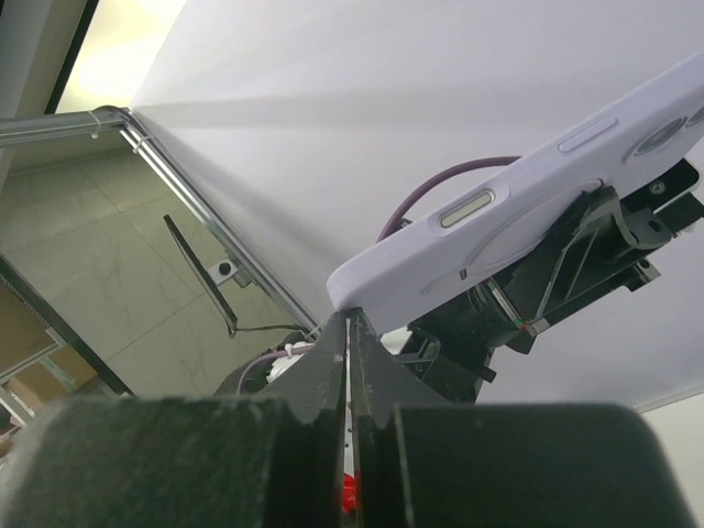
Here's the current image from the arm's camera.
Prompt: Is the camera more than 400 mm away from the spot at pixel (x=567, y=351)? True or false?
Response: true

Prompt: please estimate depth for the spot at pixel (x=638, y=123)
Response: Roughly 133 mm.

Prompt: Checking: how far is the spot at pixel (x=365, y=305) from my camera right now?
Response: The camera is 148 mm from the spot at pixel (x=365, y=305).

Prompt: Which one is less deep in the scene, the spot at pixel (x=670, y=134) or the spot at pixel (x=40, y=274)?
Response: The spot at pixel (x=670, y=134) sits closer.

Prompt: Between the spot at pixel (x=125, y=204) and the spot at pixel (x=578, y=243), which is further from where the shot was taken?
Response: Looks like the spot at pixel (x=125, y=204).

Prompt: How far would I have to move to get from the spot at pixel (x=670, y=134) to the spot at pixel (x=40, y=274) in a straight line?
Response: I get 3010 mm.

